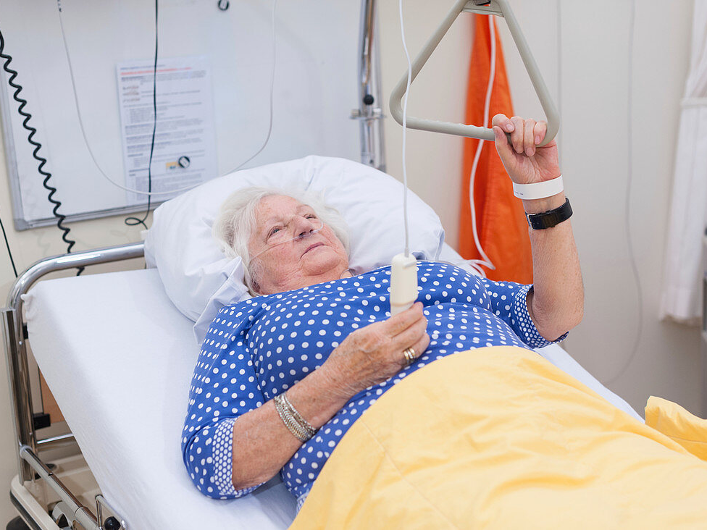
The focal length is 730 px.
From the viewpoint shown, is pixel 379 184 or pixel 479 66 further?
pixel 479 66

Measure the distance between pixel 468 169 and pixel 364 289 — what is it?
46.3 inches

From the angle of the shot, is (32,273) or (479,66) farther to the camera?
(479,66)

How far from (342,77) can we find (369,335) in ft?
4.14

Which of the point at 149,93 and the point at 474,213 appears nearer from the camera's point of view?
the point at 149,93

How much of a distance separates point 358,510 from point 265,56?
4.71 feet

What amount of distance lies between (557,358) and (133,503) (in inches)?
39.4

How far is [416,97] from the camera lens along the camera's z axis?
7.66 ft

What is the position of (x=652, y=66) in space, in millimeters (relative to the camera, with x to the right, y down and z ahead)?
(950, -632, 2351)

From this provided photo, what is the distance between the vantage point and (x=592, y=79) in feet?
7.86

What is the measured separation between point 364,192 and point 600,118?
103 centimetres

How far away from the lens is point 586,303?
2578mm

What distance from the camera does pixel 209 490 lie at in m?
1.18

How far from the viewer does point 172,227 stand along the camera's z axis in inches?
67.8

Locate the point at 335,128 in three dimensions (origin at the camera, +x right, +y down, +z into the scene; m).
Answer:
(-0.06, -0.42, 2.26)

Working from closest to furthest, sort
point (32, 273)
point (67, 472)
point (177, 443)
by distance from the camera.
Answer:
point (177, 443)
point (32, 273)
point (67, 472)

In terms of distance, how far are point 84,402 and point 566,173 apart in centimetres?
173

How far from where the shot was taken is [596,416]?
114 centimetres

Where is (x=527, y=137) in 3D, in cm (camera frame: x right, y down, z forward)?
(30, -22, 129)

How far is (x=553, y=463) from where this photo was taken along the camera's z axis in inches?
40.3

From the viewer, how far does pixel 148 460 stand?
1.27 metres

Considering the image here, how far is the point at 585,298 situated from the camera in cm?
259

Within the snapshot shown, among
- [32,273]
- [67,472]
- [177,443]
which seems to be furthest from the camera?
[67,472]
